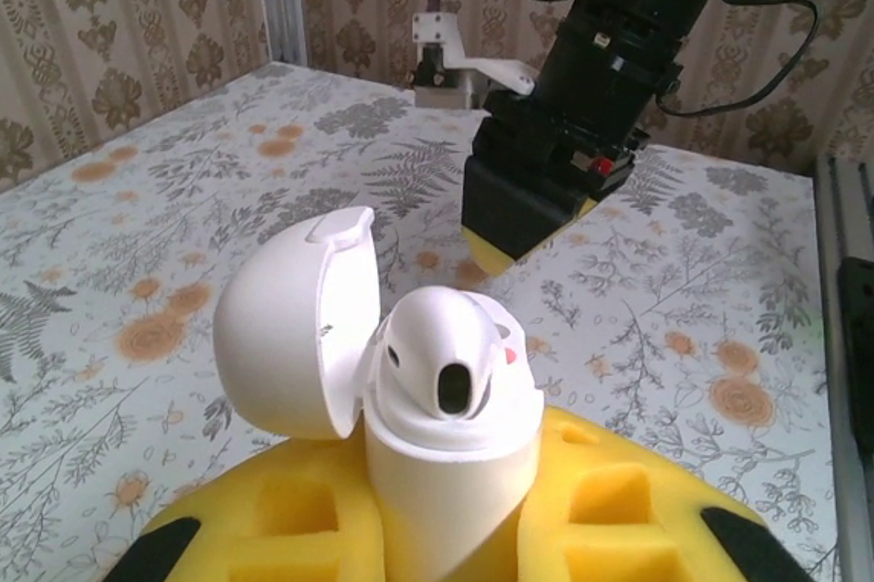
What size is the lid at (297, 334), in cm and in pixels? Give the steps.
Actual span: about 2.4 cm
Opposite edges: (297, 225), (297, 436)
Apparent span = 436 - 225 = 211 px
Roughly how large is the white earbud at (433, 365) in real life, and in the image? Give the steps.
Actual span: about 1.3 cm
Opposite edges: (419, 407), (459, 292)
Apparent span = sqrt((459 - 419)^2 + (407 - 292)^2) = 122 px
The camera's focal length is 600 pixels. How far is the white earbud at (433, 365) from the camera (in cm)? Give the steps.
Depth = focal length * actual span / apparent span = 600 * 1.3 / 122 = 6.4 cm
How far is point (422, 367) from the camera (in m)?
0.061
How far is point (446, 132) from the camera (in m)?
0.690
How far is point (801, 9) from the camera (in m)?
0.600
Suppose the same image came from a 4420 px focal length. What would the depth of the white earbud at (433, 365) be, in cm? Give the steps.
Depth = focal length * actual span / apparent span = 4420 * 1.3 / 122 = 47.1 cm
